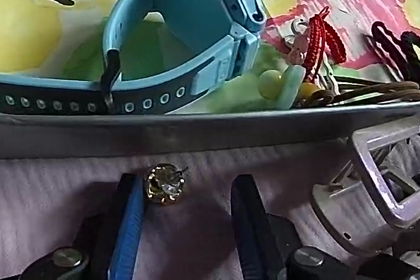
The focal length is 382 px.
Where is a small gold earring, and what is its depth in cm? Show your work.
Position in the image: (167, 184)
Edge pixels: (165, 162), (165, 204)
Apparent size = 204 - 162 = 42 px
Physical size ≈ 1.3 cm
Distance = focal length * physical size / apparent size = 382 * 1.3 / 42 = 11.8 cm
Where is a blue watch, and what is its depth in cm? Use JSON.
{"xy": [187, 24], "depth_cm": 14.8}
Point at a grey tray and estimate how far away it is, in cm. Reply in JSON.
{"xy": [82, 139], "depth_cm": 10.7}
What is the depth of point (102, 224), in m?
0.09
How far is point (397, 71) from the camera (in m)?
0.18
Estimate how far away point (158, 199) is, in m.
0.12
